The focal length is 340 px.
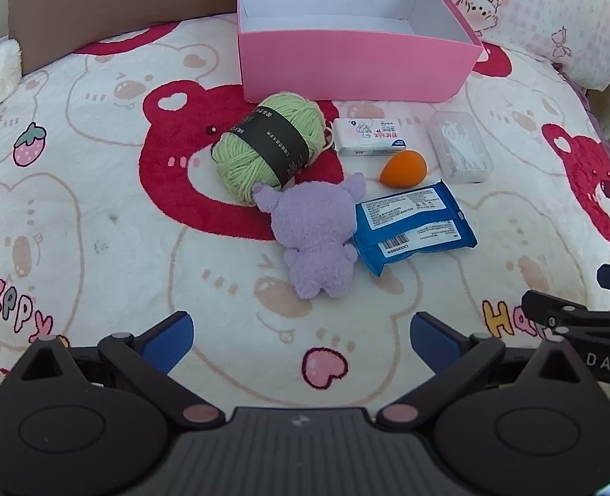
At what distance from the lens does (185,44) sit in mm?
421

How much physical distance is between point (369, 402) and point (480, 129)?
37.9 cm

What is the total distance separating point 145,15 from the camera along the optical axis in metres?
0.406

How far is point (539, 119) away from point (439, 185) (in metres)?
0.283

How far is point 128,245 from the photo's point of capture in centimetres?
30.8

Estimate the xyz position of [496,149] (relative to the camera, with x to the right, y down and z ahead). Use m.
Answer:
(0.262, -0.133, 0.397)

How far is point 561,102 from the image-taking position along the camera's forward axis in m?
0.456

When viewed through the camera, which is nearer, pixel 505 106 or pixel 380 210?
pixel 380 210

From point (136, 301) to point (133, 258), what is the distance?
4.4 centimetres

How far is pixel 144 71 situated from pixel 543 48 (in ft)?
2.443

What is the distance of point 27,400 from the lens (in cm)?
5.1

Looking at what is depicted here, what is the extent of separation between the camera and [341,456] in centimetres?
5.0

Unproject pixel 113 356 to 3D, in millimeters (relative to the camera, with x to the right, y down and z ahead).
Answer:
(-52, 30, 78)

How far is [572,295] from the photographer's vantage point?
31.7 cm

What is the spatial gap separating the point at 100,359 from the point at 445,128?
411mm

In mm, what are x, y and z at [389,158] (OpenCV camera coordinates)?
(99, -104, 379)

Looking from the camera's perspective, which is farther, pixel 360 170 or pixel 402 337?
pixel 360 170

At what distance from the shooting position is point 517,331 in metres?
0.303

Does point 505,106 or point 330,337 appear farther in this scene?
point 505,106

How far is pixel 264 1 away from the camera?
423 millimetres

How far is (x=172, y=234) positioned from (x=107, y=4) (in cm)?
41.0
